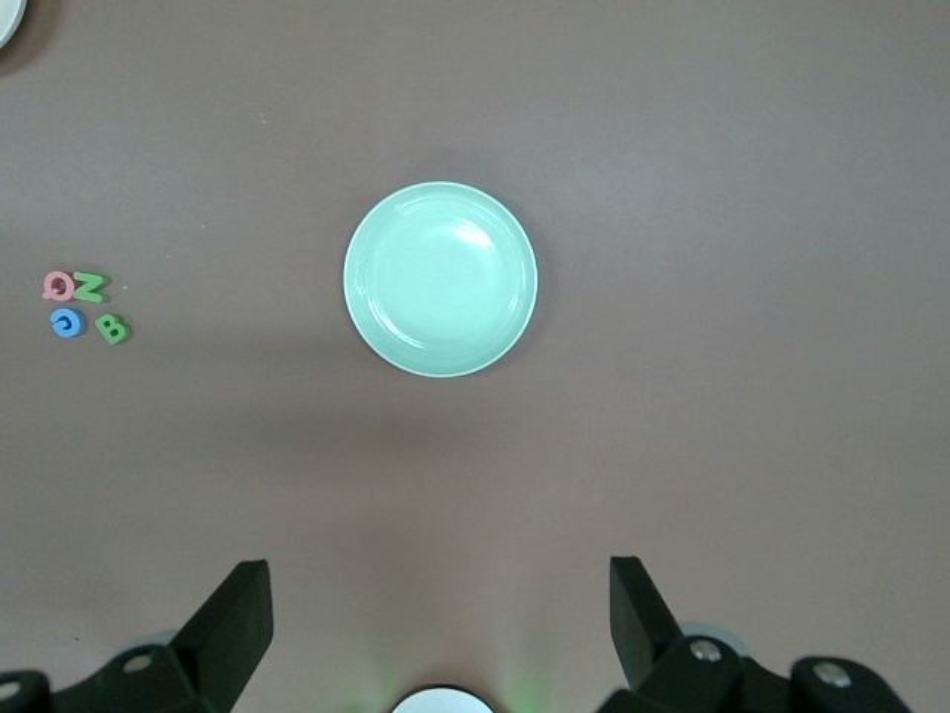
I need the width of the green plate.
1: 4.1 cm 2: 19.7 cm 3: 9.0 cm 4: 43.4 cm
2
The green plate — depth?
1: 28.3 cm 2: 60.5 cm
2
